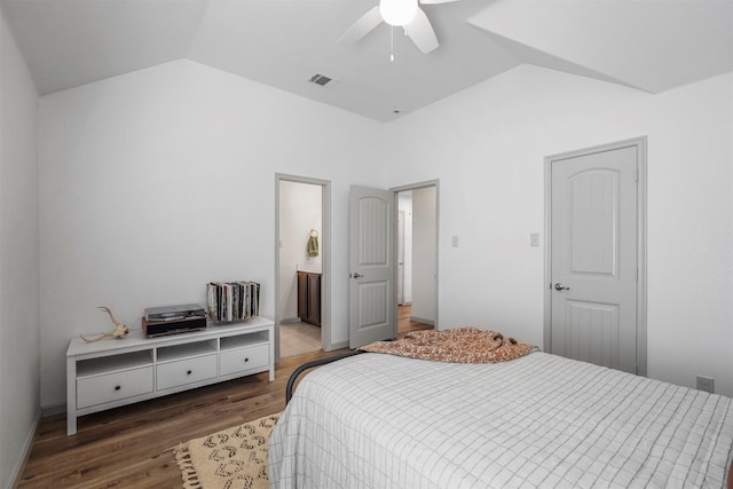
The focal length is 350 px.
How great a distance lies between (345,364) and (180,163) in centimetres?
248

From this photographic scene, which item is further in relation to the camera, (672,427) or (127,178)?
(127,178)

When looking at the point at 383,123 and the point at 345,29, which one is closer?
the point at 345,29

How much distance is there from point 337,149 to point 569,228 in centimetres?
265

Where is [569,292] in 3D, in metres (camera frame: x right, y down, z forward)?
(1.73, 0.41, 2.94)

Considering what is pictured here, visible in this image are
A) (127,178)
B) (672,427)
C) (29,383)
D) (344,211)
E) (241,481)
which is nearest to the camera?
(672,427)

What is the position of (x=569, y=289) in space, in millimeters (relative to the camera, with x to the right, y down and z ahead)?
(1726, 379, 2936)

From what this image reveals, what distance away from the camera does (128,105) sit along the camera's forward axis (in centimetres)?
286

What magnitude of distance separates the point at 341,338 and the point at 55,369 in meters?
2.63

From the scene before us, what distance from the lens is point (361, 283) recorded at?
4.23m

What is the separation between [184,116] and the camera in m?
3.14

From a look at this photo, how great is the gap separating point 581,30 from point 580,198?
1.27 m

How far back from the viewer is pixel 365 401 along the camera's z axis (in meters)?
1.36

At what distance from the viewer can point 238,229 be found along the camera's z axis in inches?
136

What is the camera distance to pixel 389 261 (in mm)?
4574

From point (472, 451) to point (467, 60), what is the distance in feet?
10.2

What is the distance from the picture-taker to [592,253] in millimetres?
2816

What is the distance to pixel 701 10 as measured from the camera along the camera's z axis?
180cm

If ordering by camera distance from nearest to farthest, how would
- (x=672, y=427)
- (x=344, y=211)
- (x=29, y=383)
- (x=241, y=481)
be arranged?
(x=672, y=427)
(x=241, y=481)
(x=29, y=383)
(x=344, y=211)

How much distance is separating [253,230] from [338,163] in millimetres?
1363

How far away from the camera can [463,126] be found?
147 inches

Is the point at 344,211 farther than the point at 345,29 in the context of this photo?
Yes

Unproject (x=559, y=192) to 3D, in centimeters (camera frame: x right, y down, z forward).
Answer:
(168, -45, 300)
